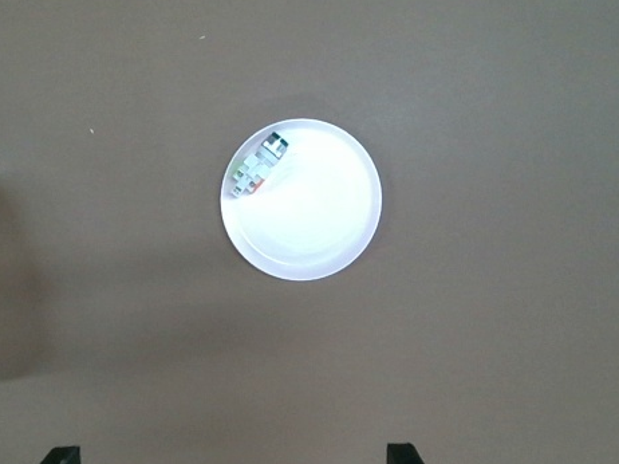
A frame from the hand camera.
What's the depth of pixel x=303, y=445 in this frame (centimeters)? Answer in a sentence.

By my estimate, pixel x=303, y=445 is 64.8 centimetres from the camera.

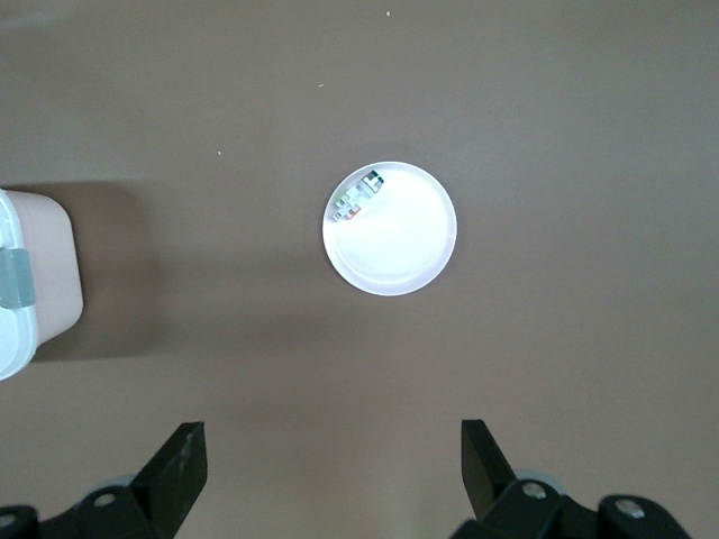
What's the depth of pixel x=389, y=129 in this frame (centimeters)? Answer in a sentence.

By my estimate, pixel x=389, y=129 is 59.4 centimetres from the camera.

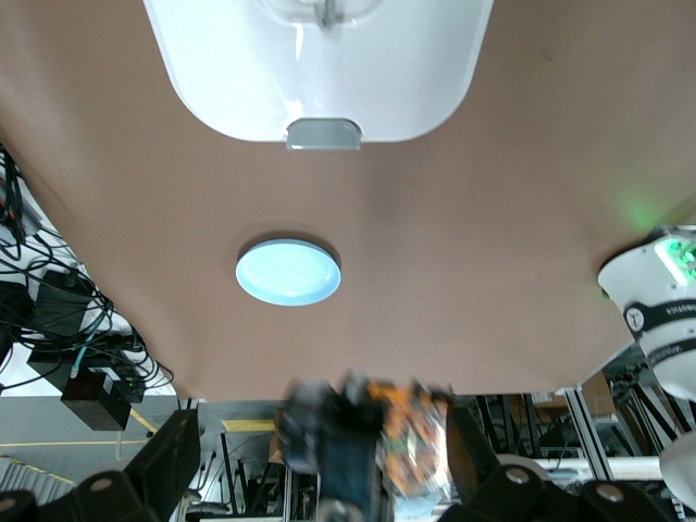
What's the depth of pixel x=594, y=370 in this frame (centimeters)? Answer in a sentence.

By my estimate, pixel x=594, y=370 is 119.5 centimetres from the camera.

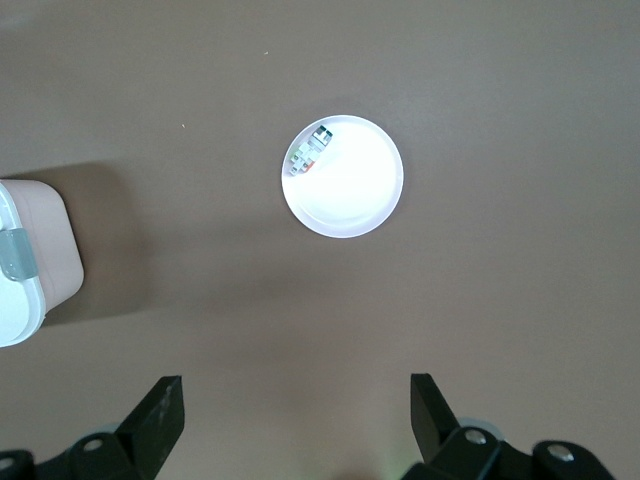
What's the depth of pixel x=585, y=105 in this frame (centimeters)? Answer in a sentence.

By my estimate, pixel x=585, y=105 is 56.9 centimetres from the camera.

